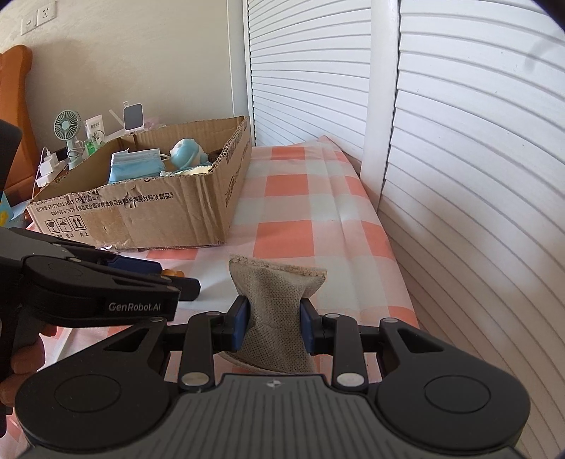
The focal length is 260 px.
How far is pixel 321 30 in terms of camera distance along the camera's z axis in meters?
0.38

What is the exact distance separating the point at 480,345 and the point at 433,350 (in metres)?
0.24

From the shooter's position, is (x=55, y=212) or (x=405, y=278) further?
(x=405, y=278)

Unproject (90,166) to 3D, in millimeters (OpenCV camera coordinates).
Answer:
(-288, -118, 325)

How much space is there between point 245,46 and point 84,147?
66.6 centimetres

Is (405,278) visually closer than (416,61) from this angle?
No

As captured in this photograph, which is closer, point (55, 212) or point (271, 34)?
point (55, 212)

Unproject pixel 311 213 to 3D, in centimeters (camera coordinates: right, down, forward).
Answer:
(3.8, -3.1, 27.9)

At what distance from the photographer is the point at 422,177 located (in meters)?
0.26

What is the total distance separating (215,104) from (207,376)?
104.5 cm

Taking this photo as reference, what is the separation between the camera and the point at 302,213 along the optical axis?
0.28m

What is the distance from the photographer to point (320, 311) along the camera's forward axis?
0.18 meters

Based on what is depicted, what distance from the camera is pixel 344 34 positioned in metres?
0.33

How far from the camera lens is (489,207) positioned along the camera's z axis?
18.4 centimetres

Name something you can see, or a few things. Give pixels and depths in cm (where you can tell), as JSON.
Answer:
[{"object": "small green fan", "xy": [67, 129], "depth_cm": 58.6}, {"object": "white charger", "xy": [48, 166]}, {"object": "grey fabric pouch", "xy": [275, 304], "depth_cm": 14.4}]

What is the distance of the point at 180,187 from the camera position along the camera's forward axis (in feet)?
0.65

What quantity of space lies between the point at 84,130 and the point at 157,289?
0.95 metres

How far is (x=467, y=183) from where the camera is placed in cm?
20.3
